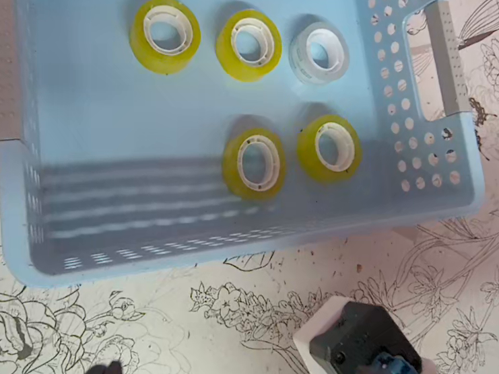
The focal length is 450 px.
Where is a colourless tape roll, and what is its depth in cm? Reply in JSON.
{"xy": [319, 52], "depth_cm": 38.6}
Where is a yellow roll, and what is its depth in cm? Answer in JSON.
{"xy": [166, 58], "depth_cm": 31.5}
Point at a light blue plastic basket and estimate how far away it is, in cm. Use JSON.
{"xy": [117, 201], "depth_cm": 30.1}
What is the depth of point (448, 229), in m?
0.394
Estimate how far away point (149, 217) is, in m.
0.306
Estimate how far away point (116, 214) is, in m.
0.299
